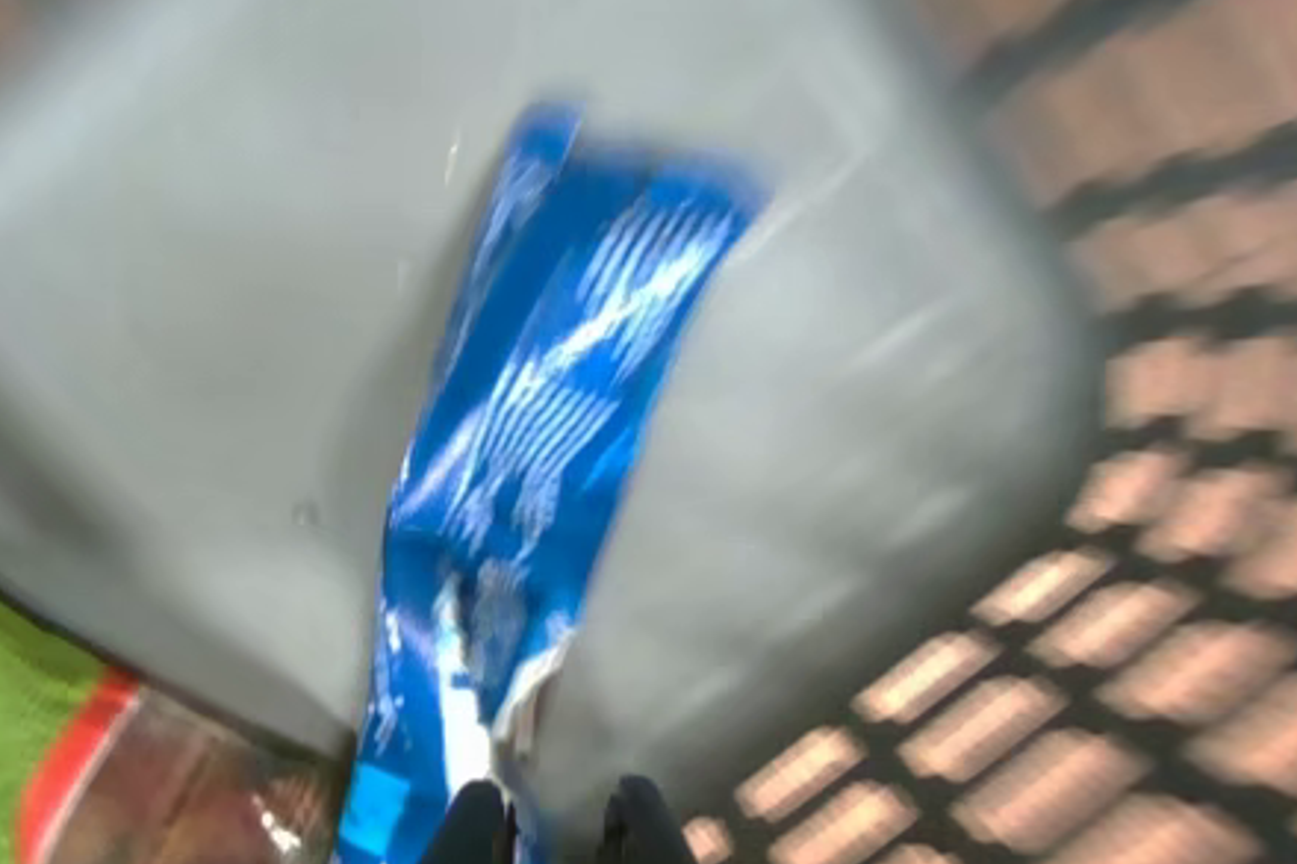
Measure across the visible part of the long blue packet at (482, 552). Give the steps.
Real span: about 4.8 cm
Endpoints: (387, 518), (584, 589)
Span in the image = sqrt((584 - 387)^2 + (589 - 518)^2) = 209 px
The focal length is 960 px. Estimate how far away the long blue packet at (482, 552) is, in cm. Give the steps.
Distance from the camera = focal length * real span / span in the image = 960 * 4.8 / 209 = 22.0 cm
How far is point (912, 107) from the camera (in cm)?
21.6
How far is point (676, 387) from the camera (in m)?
0.227
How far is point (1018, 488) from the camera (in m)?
0.230
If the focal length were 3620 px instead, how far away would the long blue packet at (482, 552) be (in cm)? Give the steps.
Distance from the camera = focal length * real span / span in the image = 3620 * 4.8 / 209 = 83.1 cm
